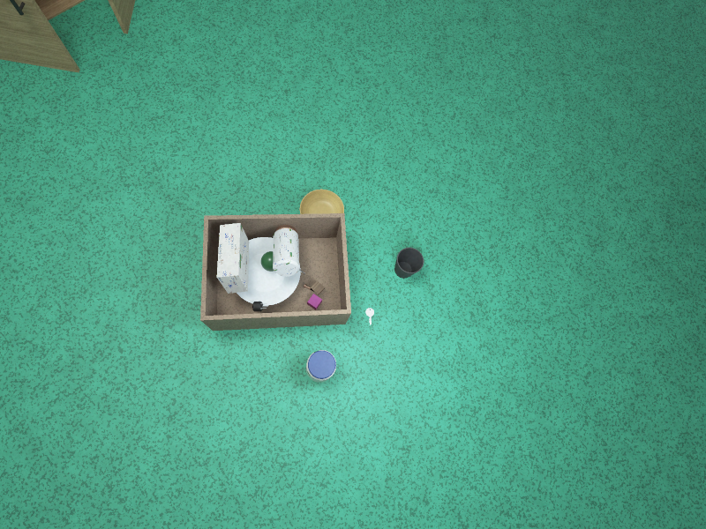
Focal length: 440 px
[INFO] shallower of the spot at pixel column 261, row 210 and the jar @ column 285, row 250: the jar @ column 285, row 250
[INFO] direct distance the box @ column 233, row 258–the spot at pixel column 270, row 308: 23 centimeters
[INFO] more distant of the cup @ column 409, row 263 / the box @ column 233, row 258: the cup
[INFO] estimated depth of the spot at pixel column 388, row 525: 121 centimeters
